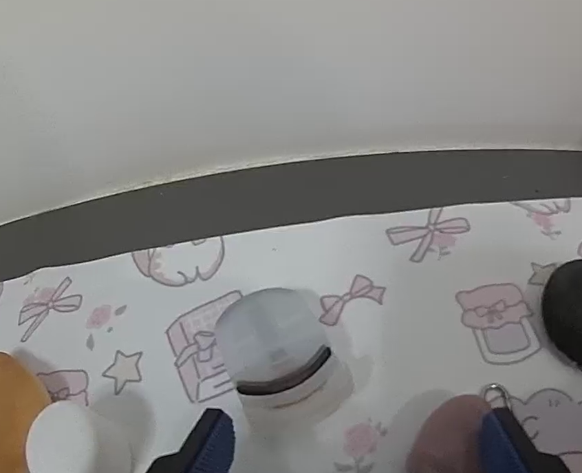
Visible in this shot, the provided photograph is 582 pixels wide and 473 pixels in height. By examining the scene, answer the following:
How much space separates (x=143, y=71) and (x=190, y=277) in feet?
0.336

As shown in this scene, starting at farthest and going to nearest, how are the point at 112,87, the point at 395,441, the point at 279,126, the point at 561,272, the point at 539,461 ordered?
the point at 279,126 > the point at 112,87 > the point at 561,272 > the point at 395,441 > the point at 539,461

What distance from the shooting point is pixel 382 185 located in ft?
0.694

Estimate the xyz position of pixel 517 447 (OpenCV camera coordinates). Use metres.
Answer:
(0.052, 0.048, 0.078)

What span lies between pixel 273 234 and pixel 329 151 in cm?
6.5

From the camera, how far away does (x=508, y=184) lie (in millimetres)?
205

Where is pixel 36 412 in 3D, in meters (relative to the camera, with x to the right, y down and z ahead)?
(-0.104, 0.063, 0.135)

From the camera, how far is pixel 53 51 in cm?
16.9

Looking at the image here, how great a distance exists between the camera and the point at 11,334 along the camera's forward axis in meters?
0.178

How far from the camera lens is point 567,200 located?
19.4cm

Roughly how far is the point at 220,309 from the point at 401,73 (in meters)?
0.141

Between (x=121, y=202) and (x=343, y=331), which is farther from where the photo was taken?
(x=121, y=202)

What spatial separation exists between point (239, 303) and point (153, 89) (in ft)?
0.385

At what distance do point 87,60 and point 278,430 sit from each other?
18.6 centimetres

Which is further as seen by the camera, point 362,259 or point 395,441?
point 362,259

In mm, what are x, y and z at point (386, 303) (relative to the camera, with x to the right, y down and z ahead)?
(38, 27, 163)

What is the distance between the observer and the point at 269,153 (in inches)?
9.09

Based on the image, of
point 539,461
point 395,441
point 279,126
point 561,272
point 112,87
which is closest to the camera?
point 539,461

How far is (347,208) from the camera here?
0.203m

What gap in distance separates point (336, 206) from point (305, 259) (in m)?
0.035

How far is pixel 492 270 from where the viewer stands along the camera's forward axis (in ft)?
0.551

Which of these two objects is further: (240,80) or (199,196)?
(199,196)

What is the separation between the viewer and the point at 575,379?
0.423ft
